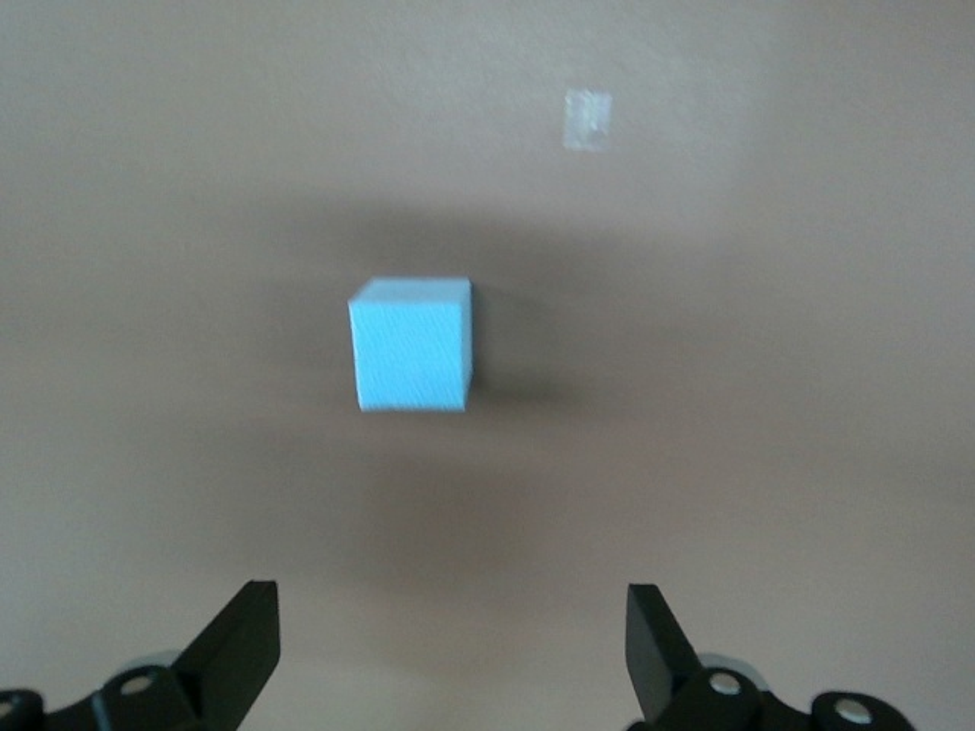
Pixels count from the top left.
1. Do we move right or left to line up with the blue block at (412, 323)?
left
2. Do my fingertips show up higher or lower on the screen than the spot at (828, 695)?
higher
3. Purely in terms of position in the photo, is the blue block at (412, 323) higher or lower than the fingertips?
higher
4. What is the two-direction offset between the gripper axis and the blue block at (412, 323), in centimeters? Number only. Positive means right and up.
[-3.3, 7.5]
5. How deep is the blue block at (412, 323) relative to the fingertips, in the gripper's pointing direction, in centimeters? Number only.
15.7
